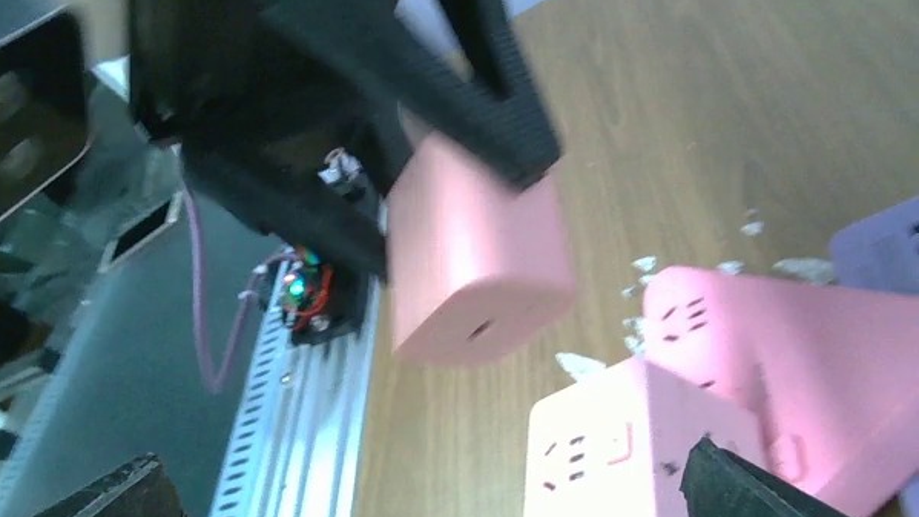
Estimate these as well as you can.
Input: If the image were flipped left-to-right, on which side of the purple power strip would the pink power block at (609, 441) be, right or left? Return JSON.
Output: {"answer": "right"}
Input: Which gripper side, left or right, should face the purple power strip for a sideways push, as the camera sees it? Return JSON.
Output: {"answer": "right"}
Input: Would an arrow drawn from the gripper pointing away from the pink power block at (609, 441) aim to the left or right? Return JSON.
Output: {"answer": "left"}
